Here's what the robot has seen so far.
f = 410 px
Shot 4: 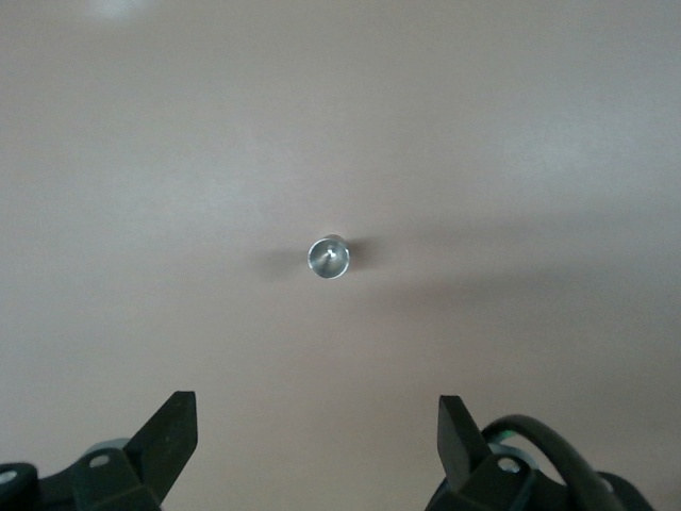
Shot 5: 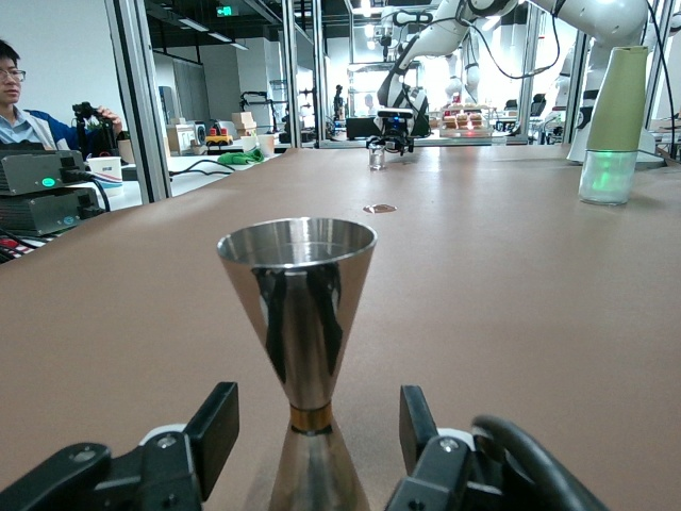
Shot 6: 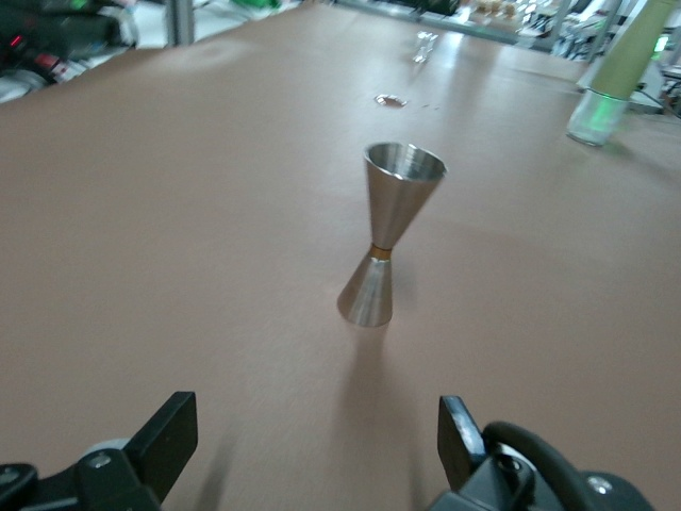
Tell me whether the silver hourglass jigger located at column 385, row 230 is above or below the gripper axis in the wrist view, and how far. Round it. 7 cm up
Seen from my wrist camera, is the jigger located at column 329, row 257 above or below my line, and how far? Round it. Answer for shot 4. 4 cm up
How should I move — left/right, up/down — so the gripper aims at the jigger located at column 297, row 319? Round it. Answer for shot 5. 0 cm left, 5 cm up
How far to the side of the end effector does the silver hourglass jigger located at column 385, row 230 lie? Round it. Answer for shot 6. 4 cm right
